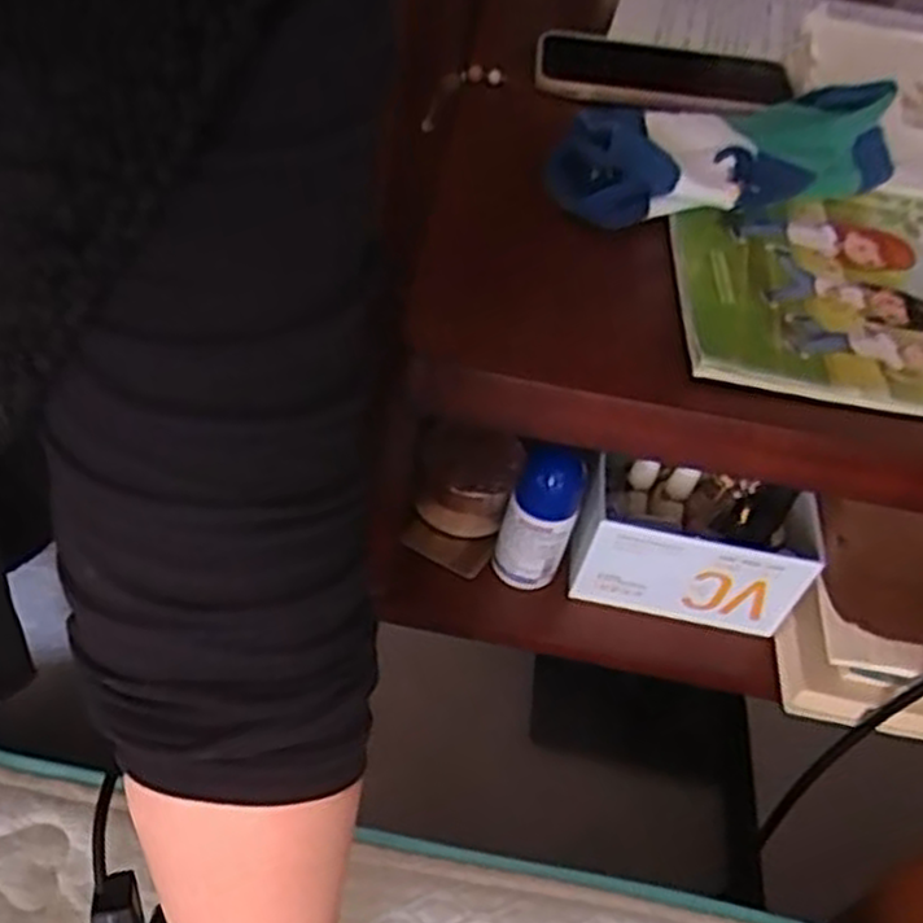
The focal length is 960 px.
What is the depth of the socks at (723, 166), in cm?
52.7
